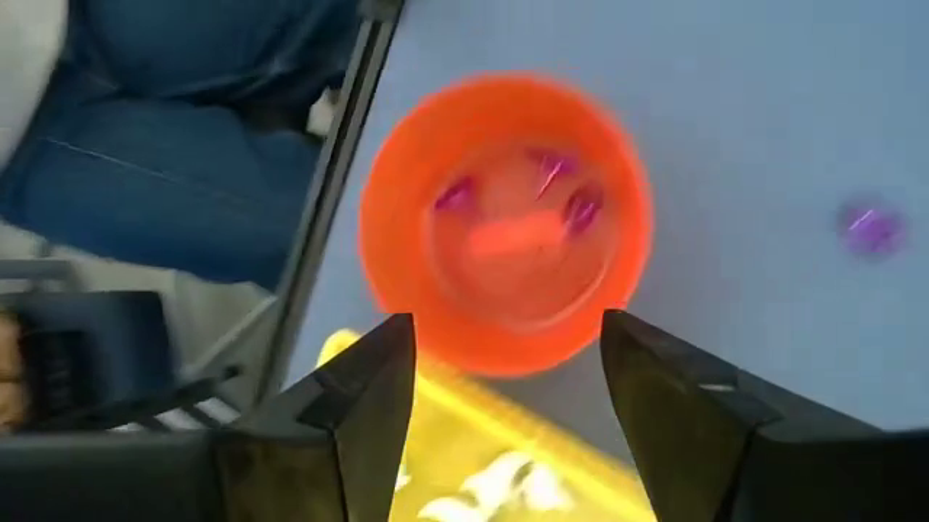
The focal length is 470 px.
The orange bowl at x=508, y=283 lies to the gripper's right.
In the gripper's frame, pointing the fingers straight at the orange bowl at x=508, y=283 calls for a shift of 11 millimetres right and 34 millimetres down.
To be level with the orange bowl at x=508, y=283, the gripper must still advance 111 millimetres.
